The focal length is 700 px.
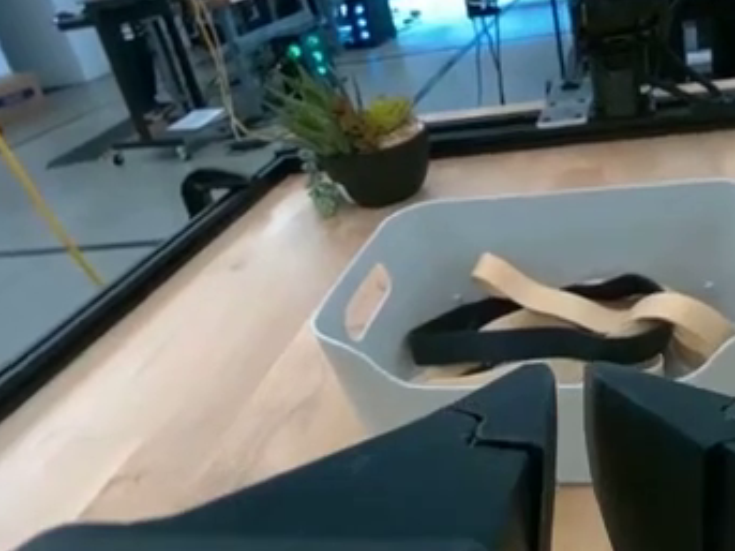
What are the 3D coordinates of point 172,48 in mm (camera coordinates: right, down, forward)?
(-1162, -1391, 4501)

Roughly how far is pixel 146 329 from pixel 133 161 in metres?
4.470

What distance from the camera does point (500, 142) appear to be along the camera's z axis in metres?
0.690

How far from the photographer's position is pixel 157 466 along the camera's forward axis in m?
0.383

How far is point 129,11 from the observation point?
4.279 metres

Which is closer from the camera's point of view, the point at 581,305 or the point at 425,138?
the point at 581,305

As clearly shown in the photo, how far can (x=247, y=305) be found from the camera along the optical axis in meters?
0.527

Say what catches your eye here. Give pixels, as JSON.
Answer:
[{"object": "bin", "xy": [446, 378]}, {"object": "rubber bands", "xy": [553, 320]}]

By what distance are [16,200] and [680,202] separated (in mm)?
4547

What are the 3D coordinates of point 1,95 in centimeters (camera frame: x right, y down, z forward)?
(-258.9, -130.1, 552.0)

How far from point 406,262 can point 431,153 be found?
1.190 ft

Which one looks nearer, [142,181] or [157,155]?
[142,181]

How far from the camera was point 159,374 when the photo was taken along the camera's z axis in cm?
46.9

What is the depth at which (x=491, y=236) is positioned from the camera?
380 millimetres

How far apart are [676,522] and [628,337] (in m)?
0.247

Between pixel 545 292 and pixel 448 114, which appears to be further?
pixel 448 114

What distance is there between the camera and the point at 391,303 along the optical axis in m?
0.371

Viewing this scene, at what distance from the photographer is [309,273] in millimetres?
549
